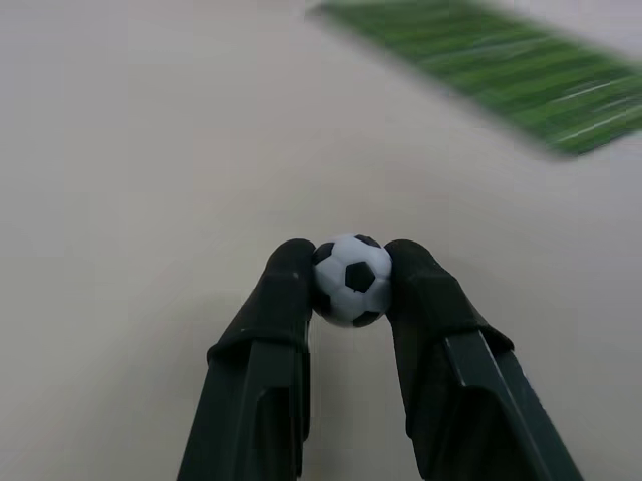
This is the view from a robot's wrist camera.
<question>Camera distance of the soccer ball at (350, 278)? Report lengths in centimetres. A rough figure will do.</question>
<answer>8 centimeters.</answer>
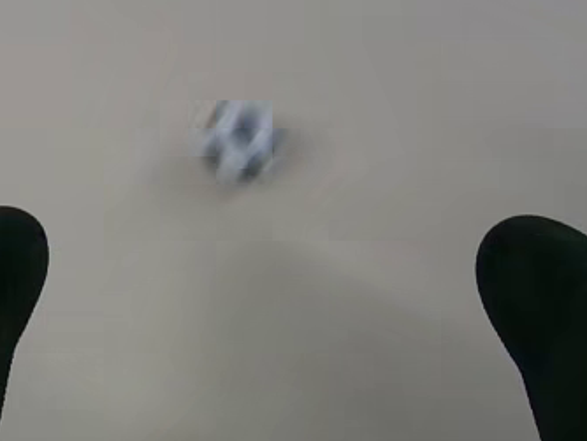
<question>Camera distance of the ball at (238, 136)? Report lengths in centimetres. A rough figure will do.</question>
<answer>20 centimeters.</answer>
